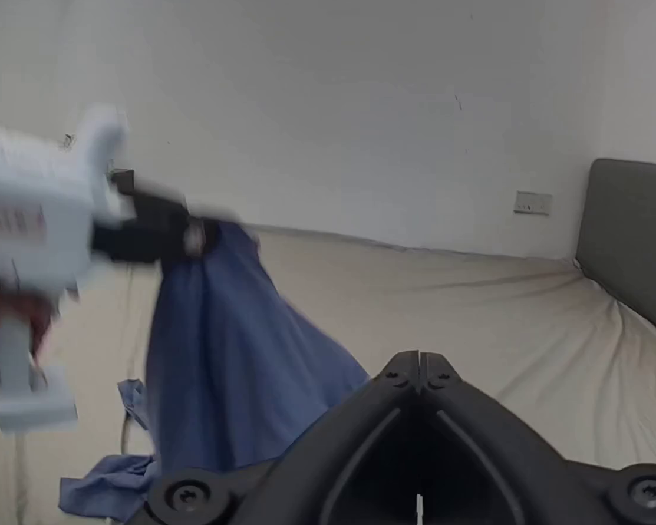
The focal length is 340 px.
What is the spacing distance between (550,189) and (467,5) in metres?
0.903

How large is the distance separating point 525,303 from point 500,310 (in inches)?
4.35

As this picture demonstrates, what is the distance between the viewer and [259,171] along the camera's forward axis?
147.8 centimetres

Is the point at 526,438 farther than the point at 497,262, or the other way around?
the point at 497,262

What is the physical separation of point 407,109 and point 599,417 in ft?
4.098

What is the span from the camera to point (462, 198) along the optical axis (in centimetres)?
131.8

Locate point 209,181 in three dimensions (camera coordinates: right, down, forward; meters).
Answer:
(-0.585, -0.368, 1.553)

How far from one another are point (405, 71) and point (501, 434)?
1.419 meters

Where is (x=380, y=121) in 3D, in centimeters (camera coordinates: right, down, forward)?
(20.0, -57.8, 128.8)

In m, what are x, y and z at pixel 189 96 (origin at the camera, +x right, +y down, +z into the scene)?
(-0.715, -0.758, 1.438)

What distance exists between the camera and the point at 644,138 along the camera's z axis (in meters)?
0.769

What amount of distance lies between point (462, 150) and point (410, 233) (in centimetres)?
42.3

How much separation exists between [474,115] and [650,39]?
2.696 ft

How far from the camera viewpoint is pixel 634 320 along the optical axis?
2.404 feet

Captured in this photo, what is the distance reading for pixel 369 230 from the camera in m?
1.457

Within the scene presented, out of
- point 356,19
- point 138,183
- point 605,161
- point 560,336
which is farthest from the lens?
point 138,183

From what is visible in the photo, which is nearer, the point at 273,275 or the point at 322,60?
the point at 273,275

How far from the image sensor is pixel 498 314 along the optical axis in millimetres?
857

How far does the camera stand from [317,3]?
117.3cm

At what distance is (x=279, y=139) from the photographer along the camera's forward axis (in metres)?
1.410

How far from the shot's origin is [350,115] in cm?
130.7

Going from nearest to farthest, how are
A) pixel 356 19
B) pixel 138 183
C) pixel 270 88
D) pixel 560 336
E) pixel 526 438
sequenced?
1. pixel 526 438
2. pixel 560 336
3. pixel 356 19
4. pixel 270 88
5. pixel 138 183

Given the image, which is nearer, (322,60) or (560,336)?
(560,336)
